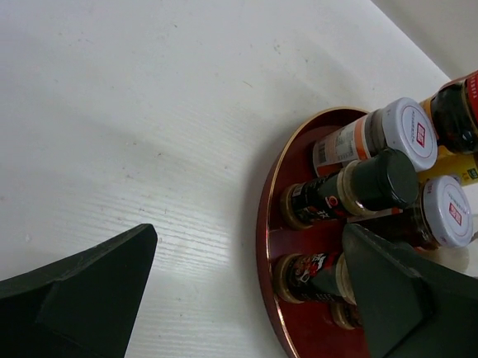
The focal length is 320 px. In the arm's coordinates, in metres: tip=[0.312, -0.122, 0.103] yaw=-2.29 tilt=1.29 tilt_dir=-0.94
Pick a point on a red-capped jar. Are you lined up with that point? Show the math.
Red-capped jar: pixel (468, 112)
Going straight down, the gripper lands at: (171, 255)
Gap right in the picture ≈ 0.182 m
Gap up in the picture ≈ 0.112 m
Picture right, in the arm's axes = (cos(yaw), sin(yaw)) = (cos(-2.29), sin(-2.29)) = (-0.659, -0.752)
Picture up, in the arm's axes = (-sin(yaw), cos(yaw)) = (0.752, -0.659)
Move = gap right × picture right + gap up × picture up = 0.182 × (-0.659, -0.752) + 0.112 × (0.752, -0.659) = (-0.036, -0.211) m
New position = tip + move = (0.312, -0.122) + (-0.036, -0.211) = (0.276, -0.333) m
Distance to move = √((-0.036)² + (-0.211)²) = 0.214 m
Lined up (within 0.02 m)? 0.214 ≥ 0.02, so no
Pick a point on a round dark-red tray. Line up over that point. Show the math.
Round dark-red tray: pixel (328, 354)
Going straight down, the gripper lands at: (171, 255)
Gap right in the picture ≈ 0.147 m
Gap up in the picture ≈ -0.074 m
Picture right, in the arm's axes = (cos(yaw), sin(yaw)) = (cos(-2.29), sin(-2.29)) = (-0.659, -0.752)
Picture up, in the arm's axes = (-sin(yaw), cos(yaw)) = (0.752, -0.659)
Move = gap right × picture right + gap up × picture up = 0.147 × (-0.659, -0.752) + (-0.074) × (0.752, -0.659) = (-0.153, -0.062) m
New position = tip + move = (0.312, -0.122) + (-0.153, -0.062) = (0.159, -0.184) m
Distance to move = √((-0.153)² + (-0.062)²) = 0.165 m
Lined up to begin with (within 0.02 m)? 0.165 ≥ 0.02, so no
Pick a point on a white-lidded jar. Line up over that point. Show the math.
White-lidded jar: pixel (400, 125)
Going straight down, the gripper lands at: (171, 255)
Gap right in the picture ≈ 0.130 m
Gap up in the picture ≈ 0.095 m
Picture right, in the arm's axes = (cos(yaw), sin(yaw)) = (cos(-2.29), sin(-2.29)) = (-0.659, -0.752)
Picture up, in the arm's axes = (-sin(yaw), cos(yaw)) = (0.752, -0.659)
Move = gap right × picture right + gap up × picture up = 0.130 × (-0.659, -0.752) + 0.095 × (0.752, -0.659) = (-0.014, -0.160) m
New position = tip + move = (0.312, -0.122) + (-0.014, -0.160) = (0.298, -0.282) m
Distance to move = √((-0.014)² + (-0.160)²) = 0.161 m
Lined up to begin with (within 0.02 m)? 0.161 ≥ 0.02, so no
